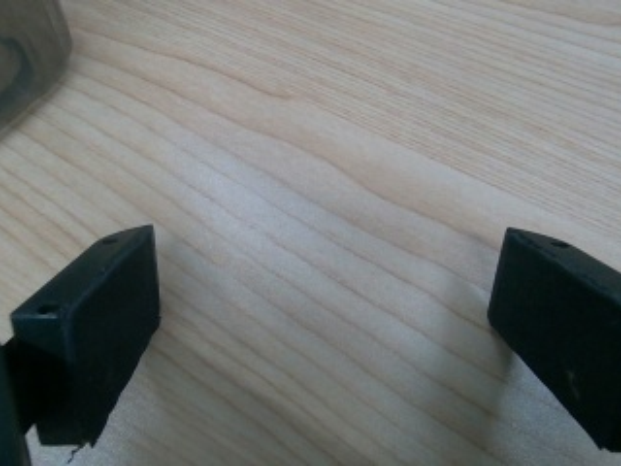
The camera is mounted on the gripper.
Operator: Depth of the spot at pixel (301, 125) from the viewer?
Robot: 13 cm
Operator: depth of the spot at pixel (148, 101)
Robot: 13 cm
Operator: How much more remote from the camera is the spot at pixel (612, 76) than the spot at pixel (585, 239)?
Robot: 3 cm
Operator: The spot at pixel (457, 373) and the spot at pixel (301, 125): distance?
Robot: 8 cm
Operator: What's the camera's distance to the spot at pixel (457, 373)?
Robot: 10 cm
